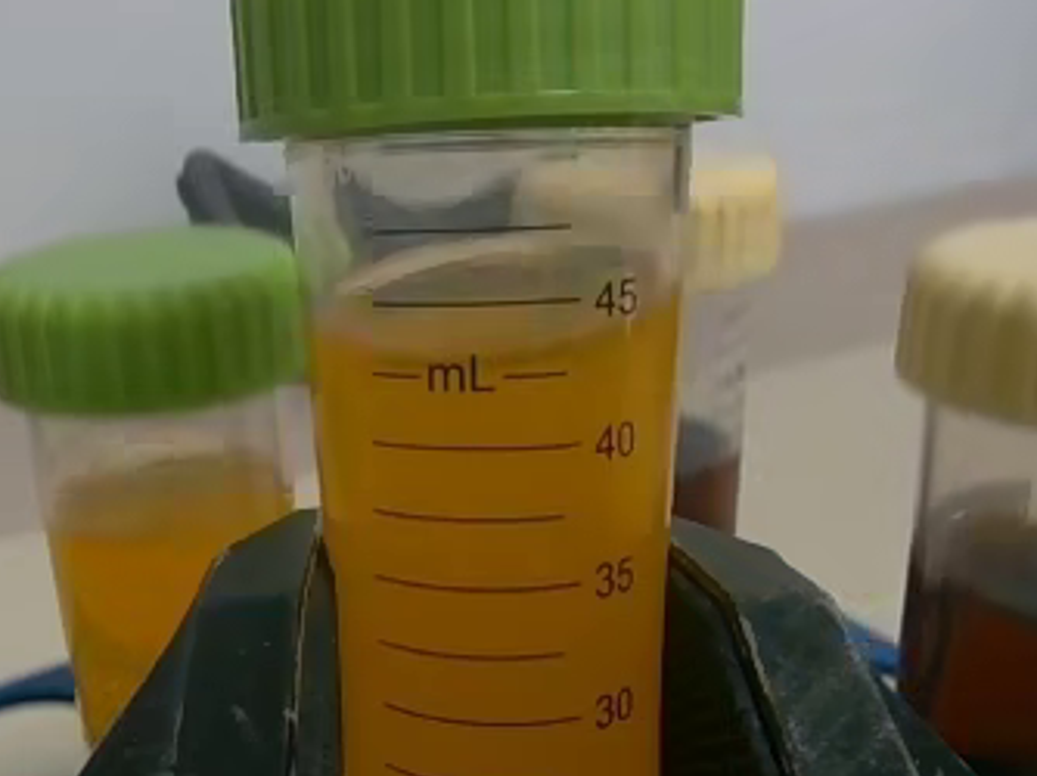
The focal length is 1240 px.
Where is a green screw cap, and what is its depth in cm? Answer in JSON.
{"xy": [535, 10], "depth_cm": 7.0}
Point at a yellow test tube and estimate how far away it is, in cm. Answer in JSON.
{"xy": [485, 79], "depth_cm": 7.1}
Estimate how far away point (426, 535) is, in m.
0.082
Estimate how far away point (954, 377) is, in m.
0.114
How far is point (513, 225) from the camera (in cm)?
7.7
